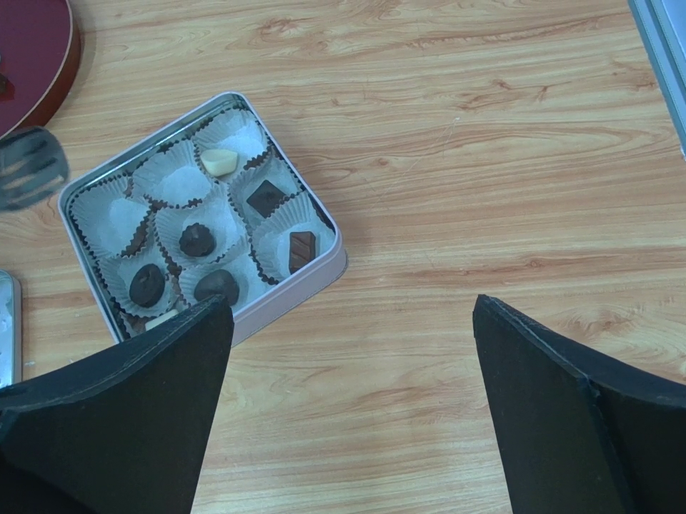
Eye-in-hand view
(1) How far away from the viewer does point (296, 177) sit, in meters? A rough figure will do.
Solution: 0.39 m
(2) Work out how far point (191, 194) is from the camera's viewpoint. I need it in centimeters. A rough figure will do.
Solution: 42 cm
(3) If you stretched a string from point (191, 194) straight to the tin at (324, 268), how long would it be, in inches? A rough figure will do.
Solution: 6 in
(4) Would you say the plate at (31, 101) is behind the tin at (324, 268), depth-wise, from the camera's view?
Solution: yes
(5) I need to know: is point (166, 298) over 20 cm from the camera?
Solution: yes
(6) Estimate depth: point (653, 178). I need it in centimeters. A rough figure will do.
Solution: 39 cm
